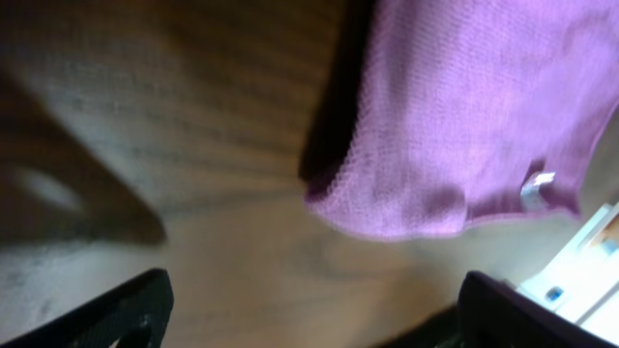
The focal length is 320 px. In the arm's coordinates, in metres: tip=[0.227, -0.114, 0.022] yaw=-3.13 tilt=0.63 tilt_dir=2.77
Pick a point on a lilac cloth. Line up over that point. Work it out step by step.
Lilac cloth: pixel (488, 92)
Going straight down, the gripper lands at: (255, 212)
Gap right in the picture ~ 0.126 m
Gap up in the picture ~ 0.022 m
Picture right, in the arm's axes = (cos(yaw), sin(yaw)) = (cos(-3.13), sin(-3.13)) = (-1.000, -0.012)
Picture up, in the arm's axes = (-sin(yaw), cos(yaw)) = (0.012, -1.000)
Move = gap right * picture right + gap up * picture up = 0.126 * (-1.000, -0.012) + 0.022 * (0.012, -1.000) = (-0.126, -0.024) m
Goal = tip + move = (0.227, -0.114) + (-0.126, -0.024) = (0.101, -0.138) m
Distance to move = sqrt((-0.126)**2 + (-0.024)**2) = 0.128 m
Lined up before moving (within 0.02 m)? 0.128 >= 0.02, so no
